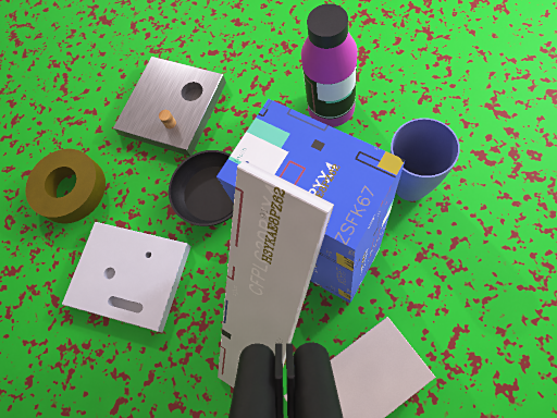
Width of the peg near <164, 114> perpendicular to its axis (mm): 12
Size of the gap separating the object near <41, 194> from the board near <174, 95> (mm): 36
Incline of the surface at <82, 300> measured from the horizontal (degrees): 0
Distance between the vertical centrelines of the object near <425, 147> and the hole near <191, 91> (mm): 229
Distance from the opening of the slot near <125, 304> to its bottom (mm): 8
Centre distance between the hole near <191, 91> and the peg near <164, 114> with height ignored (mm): 40
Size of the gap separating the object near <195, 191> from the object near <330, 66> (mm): 82
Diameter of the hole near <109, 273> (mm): 10
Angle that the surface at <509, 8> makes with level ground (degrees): 0
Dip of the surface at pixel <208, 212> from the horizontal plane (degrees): 0
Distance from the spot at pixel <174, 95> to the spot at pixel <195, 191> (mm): 103
